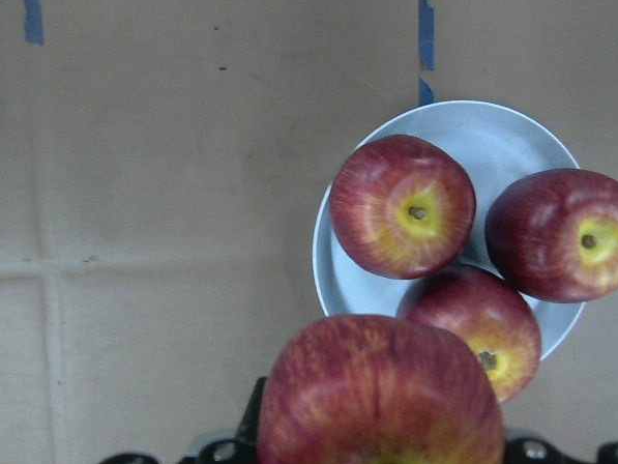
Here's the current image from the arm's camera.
Query: Estimate depth: the point at (152, 381). Reply in plain English.
Result: 30.4 centimetres.
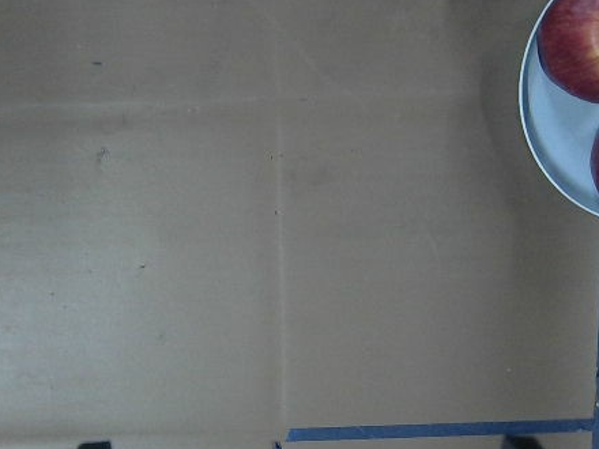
Query: Estimate depth: the point at (143, 448). Reply in plain English.
Result: 44.9 centimetres.
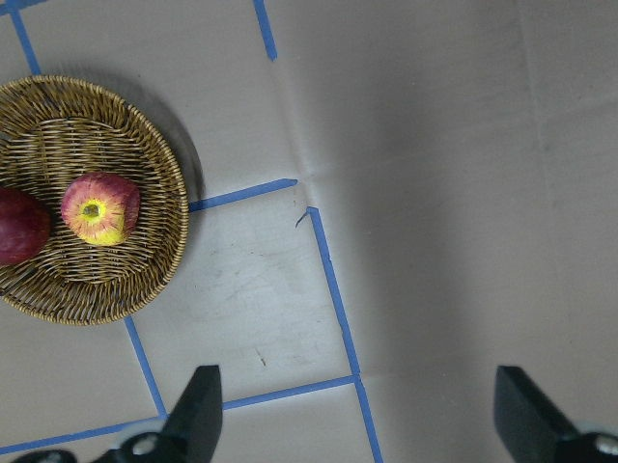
Query: Estimate depth: the point at (62, 115). Reply in plain English.
Result: 44.3 centimetres.
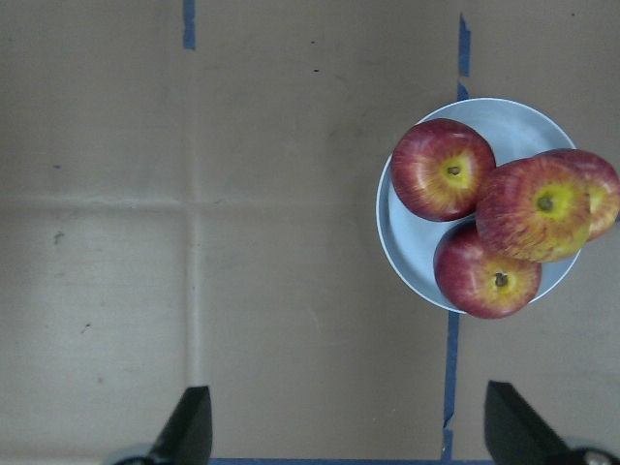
Query: Estimate depth: the point at (311, 294). Reply in plain English.
Result: 39.9 centimetres.
